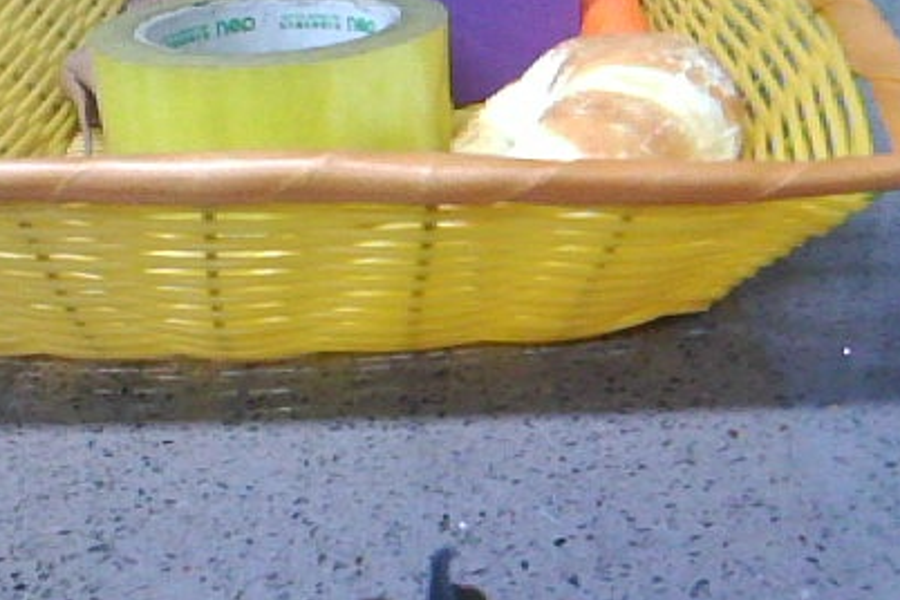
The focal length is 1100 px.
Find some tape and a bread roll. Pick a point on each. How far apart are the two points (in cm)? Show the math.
Tape: at (325, 68), depth ≈ 30.0 cm
Bread roll: at (639, 92), depth ≈ 29.0 cm
Gap across the image ≈ 8.3 cm
Depth gap = 30.0 − 29.0 = 1.0 cm
Straight-line distance = √(gap across the image² + depth gap²) = √(8.3² + 1.0²) = 8.4 cm
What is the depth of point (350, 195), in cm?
23.0
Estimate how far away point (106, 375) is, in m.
0.28
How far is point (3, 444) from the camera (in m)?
0.26
